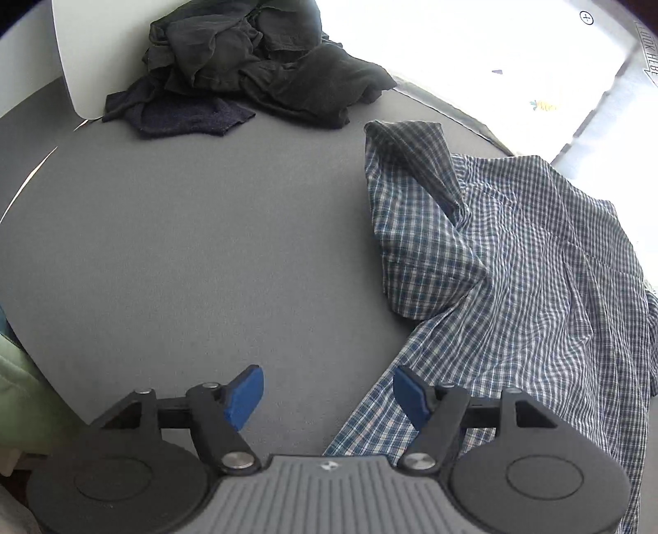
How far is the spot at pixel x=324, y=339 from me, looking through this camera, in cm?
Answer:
Close to 26.3 centimeters.
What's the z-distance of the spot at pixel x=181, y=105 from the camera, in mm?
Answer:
Depth: 368 millimeters.
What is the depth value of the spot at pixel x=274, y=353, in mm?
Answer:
247 millimeters from the camera.
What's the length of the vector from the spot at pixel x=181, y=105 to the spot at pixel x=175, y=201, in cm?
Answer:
~21.6 centimeters
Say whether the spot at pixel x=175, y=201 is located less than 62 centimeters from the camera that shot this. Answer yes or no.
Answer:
yes
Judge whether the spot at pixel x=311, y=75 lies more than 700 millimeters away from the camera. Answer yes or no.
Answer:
no
